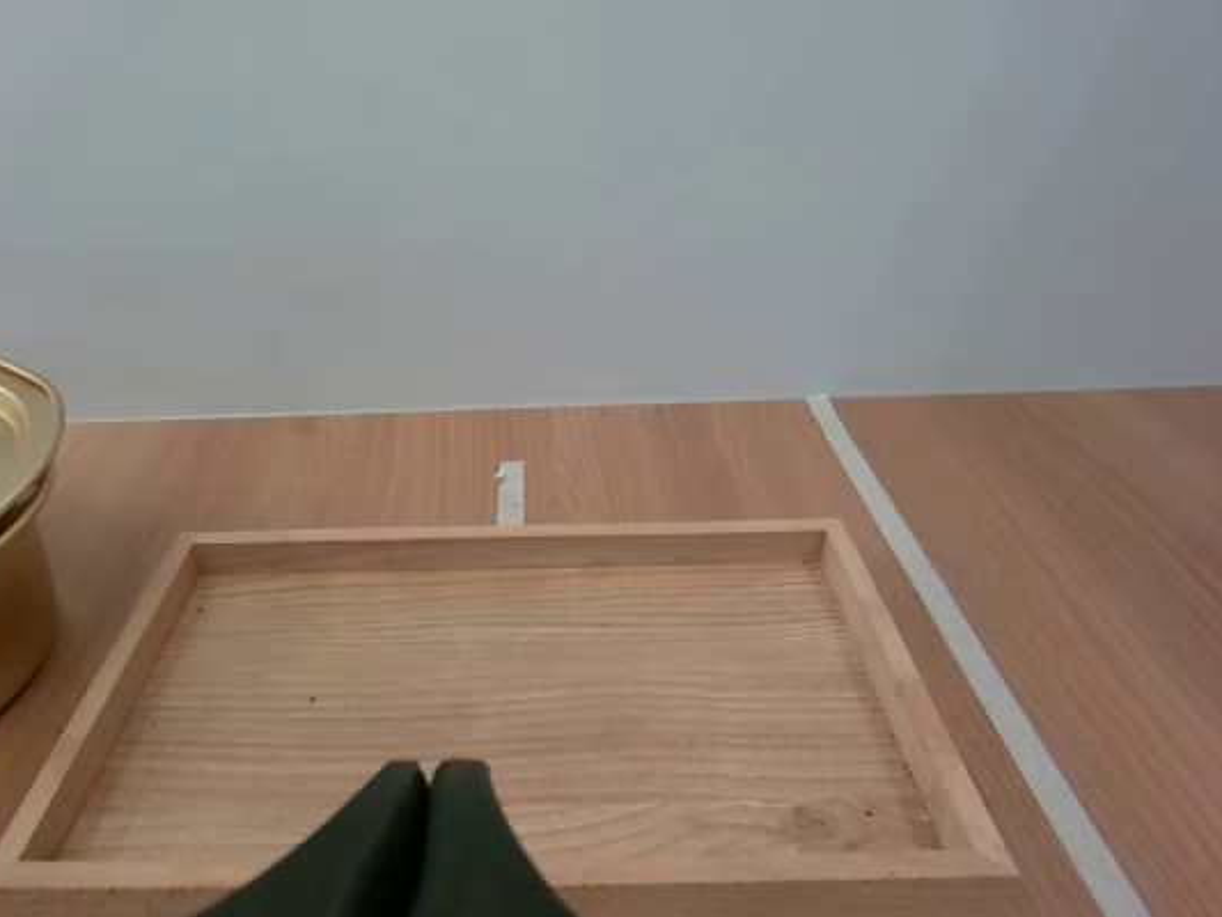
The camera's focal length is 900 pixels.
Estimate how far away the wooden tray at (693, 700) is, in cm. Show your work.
True size ≈ 25.9 cm
Edges: (58, 742), (940, 726)
Size in pixels = √((940 − 58)² + (742 − 726)²) = 882 px
Depth = focal length × true size ÷ size in pixels = 900 × 25.9 ÷ 882 = 26.4 cm
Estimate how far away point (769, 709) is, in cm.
28.5
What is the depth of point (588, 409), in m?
0.48
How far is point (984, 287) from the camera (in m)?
0.44
